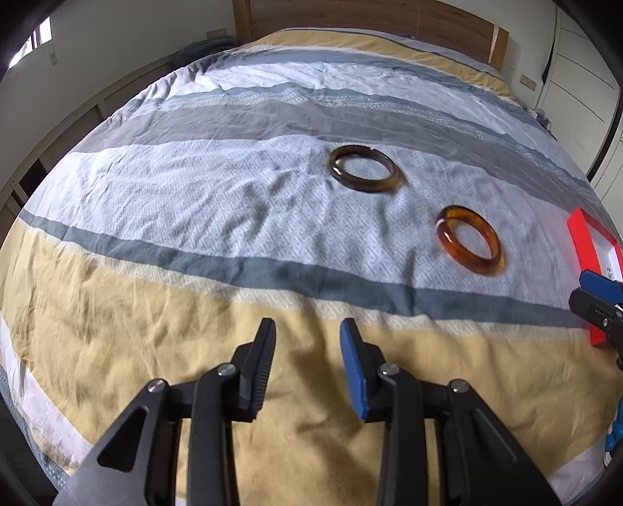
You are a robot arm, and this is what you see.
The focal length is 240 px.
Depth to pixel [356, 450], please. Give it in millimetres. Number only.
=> 107
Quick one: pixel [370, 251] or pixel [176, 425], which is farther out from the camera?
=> pixel [370, 251]
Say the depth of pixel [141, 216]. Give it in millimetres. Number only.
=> 203
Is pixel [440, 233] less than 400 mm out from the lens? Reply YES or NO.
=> YES
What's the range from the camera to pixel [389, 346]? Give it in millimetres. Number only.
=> 142
